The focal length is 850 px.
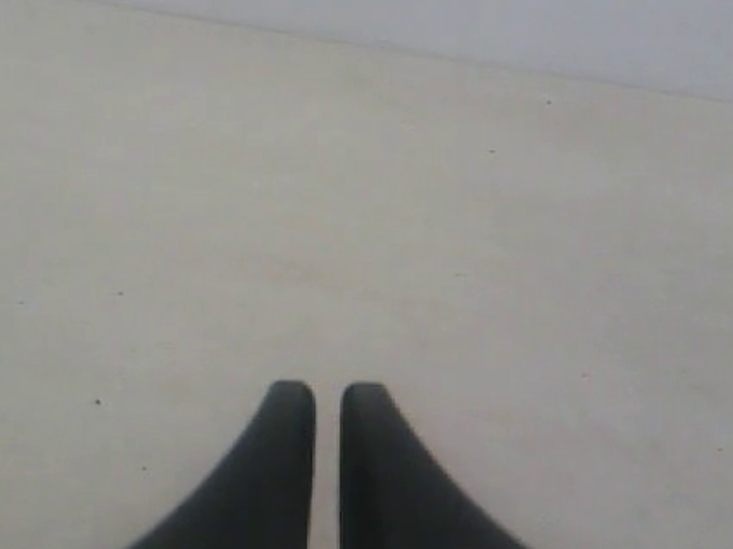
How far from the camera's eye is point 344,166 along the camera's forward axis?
1.693ft

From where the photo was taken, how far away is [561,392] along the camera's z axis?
38.2 centimetres

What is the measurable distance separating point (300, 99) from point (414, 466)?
51.3 centimetres

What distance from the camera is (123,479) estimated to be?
12.62 inches

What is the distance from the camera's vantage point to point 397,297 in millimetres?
422

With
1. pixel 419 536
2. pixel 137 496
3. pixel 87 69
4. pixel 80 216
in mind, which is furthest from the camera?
pixel 87 69

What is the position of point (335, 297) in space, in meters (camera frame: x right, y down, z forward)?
(-0.015, 0.011, 0.417)

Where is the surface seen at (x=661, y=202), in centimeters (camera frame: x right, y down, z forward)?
(17.8, -4.4, 52.1)

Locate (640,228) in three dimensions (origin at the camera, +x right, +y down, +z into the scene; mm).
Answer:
(157, -27, 494)

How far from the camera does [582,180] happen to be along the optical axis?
532 mm

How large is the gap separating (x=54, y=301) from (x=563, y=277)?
0.255 metres

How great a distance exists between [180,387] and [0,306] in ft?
0.323

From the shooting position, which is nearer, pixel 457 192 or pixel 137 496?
pixel 137 496

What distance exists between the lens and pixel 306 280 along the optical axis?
425 mm

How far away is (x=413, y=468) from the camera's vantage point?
92mm

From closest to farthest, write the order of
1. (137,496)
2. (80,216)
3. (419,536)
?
(419,536)
(137,496)
(80,216)

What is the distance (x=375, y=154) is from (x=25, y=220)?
0.211 meters

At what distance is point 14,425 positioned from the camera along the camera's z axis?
13.20 inches

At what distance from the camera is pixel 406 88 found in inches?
24.07

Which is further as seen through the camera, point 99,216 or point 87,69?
point 87,69

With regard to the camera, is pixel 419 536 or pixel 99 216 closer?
pixel 419 536

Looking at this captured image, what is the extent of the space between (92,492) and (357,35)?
44.7 centimetres

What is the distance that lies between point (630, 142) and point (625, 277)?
0.158 meters
